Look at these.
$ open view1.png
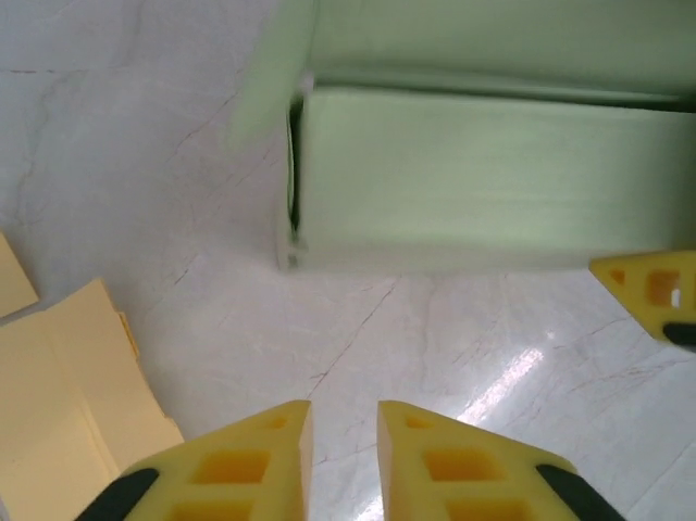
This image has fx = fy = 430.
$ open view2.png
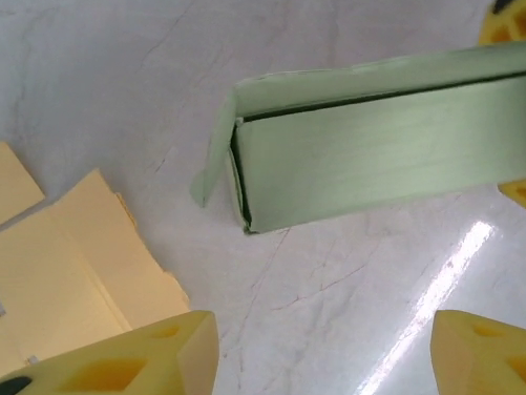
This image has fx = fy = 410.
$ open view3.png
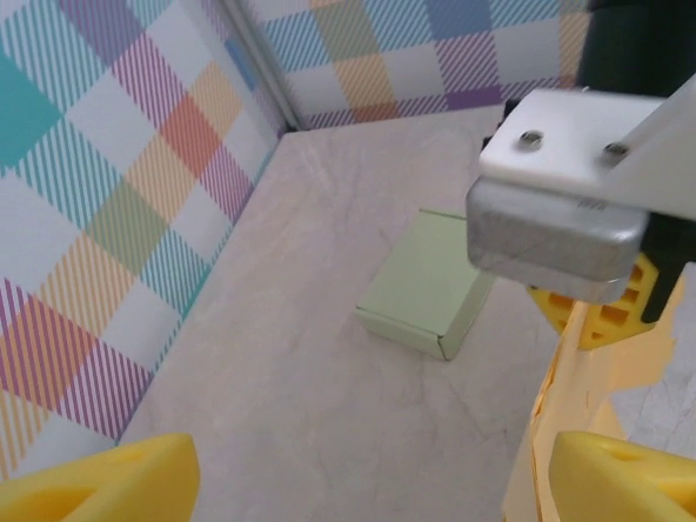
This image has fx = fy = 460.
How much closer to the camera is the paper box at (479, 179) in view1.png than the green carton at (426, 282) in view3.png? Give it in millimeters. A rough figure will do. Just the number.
359
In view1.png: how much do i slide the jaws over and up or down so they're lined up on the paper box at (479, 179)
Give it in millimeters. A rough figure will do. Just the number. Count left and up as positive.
(-35, +43)
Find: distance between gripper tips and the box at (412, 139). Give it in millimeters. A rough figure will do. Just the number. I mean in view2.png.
77
